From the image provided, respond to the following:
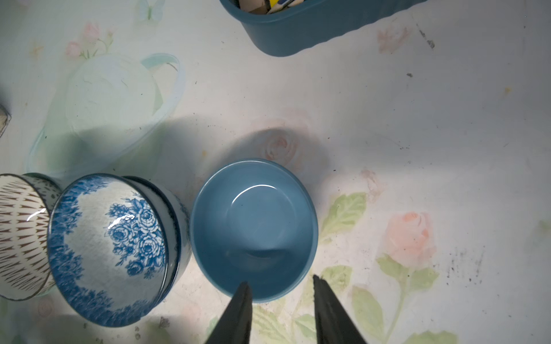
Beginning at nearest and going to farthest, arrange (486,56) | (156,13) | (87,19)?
(486,56) < (156,13) < (87,19)

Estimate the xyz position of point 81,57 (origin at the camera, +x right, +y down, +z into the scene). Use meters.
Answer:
(-0.274, -0.156, 0.271)

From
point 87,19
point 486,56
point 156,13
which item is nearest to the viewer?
point 486,56

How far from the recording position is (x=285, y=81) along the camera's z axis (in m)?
0.211

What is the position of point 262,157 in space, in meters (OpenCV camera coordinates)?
(-0.016, -0.019, 0.213)

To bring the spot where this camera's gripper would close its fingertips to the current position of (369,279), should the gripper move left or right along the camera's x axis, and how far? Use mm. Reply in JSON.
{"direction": "right", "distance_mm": 91}

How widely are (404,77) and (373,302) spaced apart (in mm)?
207

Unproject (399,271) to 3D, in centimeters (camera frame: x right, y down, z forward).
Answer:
(11.8, 8.5, 18.5)

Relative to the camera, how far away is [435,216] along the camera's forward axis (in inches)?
7.09

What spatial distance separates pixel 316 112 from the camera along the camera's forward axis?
20.3cm

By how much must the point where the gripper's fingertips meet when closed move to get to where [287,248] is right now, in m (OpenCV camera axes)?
(0.011, 0.017, 0.098)

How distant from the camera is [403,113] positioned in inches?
7.39

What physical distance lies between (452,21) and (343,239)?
219 mm

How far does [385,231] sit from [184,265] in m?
0.191

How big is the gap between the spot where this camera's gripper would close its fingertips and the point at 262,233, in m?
0.109

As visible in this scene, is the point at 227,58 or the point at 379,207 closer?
the point at 379,207

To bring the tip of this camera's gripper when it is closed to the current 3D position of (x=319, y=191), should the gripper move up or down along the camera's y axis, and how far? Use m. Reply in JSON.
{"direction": "up", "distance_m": 0.036}

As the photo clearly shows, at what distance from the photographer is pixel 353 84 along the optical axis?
197 mm

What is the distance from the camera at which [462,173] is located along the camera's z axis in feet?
0.580

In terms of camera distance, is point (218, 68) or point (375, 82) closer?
point (375, 82)

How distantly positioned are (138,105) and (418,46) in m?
0.322

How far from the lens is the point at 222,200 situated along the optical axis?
196 mm

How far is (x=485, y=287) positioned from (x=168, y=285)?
27.6 cm

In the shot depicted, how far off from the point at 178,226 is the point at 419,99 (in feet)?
0.808

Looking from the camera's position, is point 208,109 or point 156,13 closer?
point 208,109

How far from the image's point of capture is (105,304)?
0.559 feet

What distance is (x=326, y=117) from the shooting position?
20.1 cm
